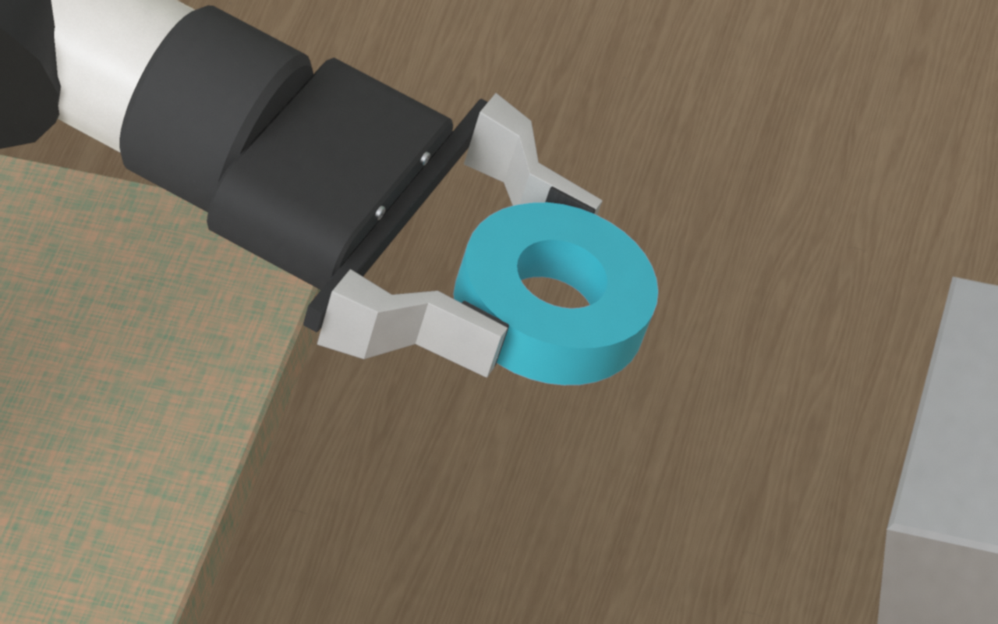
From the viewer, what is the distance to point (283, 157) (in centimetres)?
103.4

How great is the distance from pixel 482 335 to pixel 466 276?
0.03 metres

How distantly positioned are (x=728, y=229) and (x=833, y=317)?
0.13 meters

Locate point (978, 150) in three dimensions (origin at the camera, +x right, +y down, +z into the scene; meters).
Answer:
(0.436, -0.147, 2.742)

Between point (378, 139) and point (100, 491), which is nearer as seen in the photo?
point (378, 139)

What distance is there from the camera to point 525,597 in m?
2.47

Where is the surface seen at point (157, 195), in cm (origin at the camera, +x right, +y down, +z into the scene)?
(-17.6, -6.0, 155.3)

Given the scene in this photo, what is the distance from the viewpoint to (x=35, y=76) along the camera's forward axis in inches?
41.05

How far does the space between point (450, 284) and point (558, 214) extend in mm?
1624

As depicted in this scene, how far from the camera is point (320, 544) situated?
8.253ft

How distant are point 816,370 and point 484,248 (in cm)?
159.2

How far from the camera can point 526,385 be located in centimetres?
260.5

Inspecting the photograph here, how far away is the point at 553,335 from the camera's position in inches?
39.91

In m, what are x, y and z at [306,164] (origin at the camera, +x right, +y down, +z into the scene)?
(-0.066, -0.050, 1.034)

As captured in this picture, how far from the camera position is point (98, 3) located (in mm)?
1047

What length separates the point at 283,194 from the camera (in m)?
1.02

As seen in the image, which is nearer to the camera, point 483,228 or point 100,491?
point 483,228

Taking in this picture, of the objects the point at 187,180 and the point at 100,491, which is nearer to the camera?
the point at 187,180

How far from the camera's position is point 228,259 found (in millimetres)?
1525

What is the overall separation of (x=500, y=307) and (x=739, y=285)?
5.437 ft

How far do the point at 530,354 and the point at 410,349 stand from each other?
162.1 cm
